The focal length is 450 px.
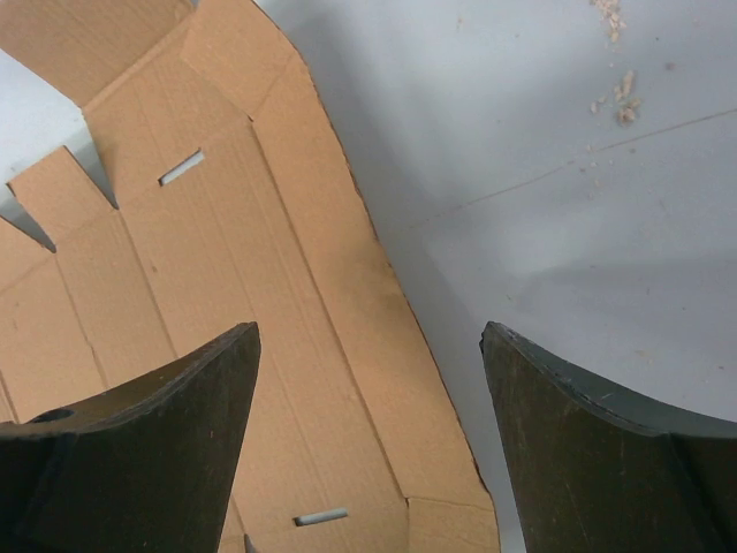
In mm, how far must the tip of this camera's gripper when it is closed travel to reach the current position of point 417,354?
50

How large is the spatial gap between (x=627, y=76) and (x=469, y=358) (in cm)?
12.1

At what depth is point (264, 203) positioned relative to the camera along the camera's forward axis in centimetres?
21.3

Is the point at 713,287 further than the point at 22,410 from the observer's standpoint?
No

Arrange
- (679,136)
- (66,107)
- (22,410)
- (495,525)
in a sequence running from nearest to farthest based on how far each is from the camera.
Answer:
1. (679,136)
2. (495,525)
3. (66,107)
4. (22,410)

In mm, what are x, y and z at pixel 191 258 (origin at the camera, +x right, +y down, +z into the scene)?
(-94, -7, 230)

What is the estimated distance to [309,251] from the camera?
20.6cm

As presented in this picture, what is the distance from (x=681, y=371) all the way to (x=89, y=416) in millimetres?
185

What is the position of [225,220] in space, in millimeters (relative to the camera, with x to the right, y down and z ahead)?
(-74, -26, 222)

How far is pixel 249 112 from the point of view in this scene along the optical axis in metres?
0.209

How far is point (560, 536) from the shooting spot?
0.297 ft

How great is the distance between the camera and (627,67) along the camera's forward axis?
0.163m

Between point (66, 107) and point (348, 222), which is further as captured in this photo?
point (66, 107)

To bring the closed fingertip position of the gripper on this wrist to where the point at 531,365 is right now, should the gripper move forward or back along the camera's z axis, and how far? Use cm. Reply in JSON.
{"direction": "back", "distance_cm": 4.4}

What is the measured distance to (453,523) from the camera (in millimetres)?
190

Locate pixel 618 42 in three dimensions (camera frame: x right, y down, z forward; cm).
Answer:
(8.7, -8.3, 16.3)

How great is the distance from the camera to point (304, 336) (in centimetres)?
21.0

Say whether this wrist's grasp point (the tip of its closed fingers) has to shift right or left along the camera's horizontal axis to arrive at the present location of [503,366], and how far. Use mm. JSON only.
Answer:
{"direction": "right", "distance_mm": 37}

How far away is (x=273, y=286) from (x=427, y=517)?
0.407ft

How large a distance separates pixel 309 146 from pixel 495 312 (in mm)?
105

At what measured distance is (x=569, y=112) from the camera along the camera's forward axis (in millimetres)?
170

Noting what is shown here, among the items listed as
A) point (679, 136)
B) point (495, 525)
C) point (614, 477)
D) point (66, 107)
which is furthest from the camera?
point (66, 107)

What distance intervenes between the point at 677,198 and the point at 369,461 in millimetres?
164

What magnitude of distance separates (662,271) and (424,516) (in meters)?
0.139

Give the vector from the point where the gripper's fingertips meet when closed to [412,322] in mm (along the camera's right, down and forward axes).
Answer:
(16, 4, 42)

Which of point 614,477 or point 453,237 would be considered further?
point 453,237

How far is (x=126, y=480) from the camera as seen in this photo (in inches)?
2.78
